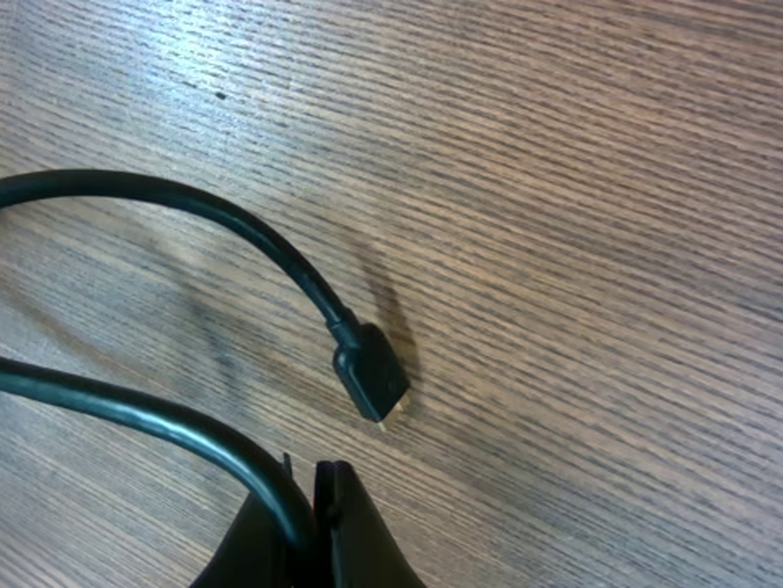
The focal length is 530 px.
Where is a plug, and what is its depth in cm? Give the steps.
Position in the image: (369, 366)
Edge pixels: (341, 382), (394, 352)
Size in pixels = √((394 - 341)² + (382 - 352)²) = 61 px
Actual size ≈ 1.6 cm
Distance from the camera = focal length × actual size / size in pixels = 530 × 1.6 / 61 = 13.9 cm
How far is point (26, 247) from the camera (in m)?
0.176
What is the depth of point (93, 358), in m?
0.176
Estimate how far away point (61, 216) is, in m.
0.169
